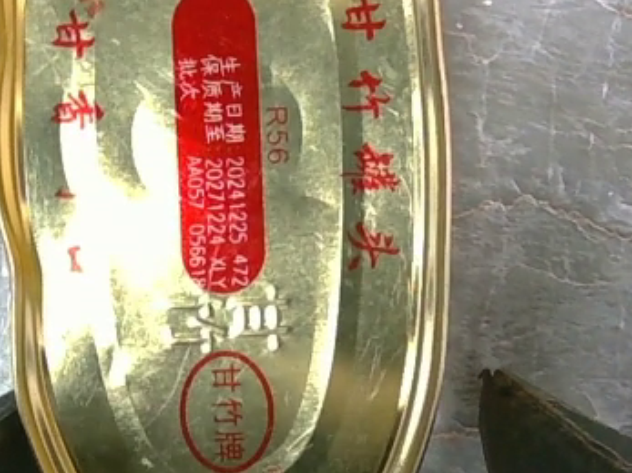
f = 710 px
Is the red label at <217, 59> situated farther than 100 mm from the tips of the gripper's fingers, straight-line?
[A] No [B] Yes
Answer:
A
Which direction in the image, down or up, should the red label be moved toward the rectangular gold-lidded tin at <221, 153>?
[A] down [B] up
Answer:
A
